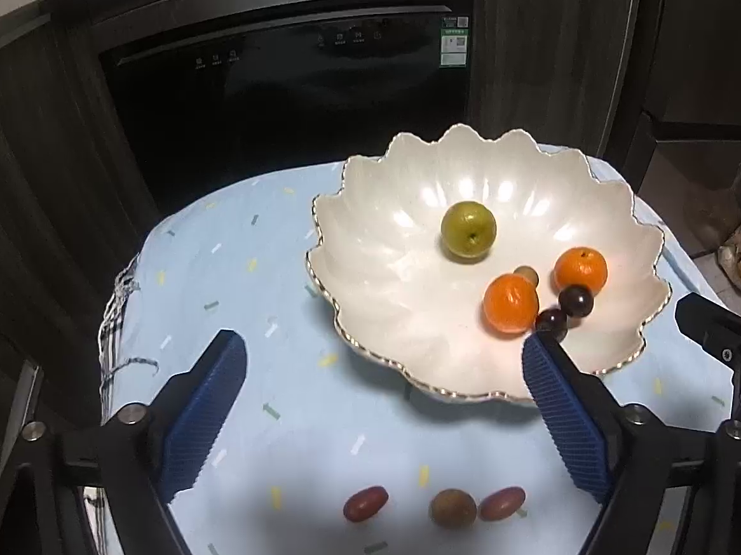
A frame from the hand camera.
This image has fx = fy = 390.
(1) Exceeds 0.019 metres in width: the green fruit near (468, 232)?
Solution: yes
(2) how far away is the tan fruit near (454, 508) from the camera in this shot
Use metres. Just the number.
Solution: 0.18
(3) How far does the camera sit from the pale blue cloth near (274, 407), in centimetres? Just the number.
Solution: 25
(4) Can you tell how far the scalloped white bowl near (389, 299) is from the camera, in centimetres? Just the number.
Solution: 31
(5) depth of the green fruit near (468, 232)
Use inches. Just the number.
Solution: 12
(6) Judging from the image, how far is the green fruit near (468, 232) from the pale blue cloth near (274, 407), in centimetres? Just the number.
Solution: 20
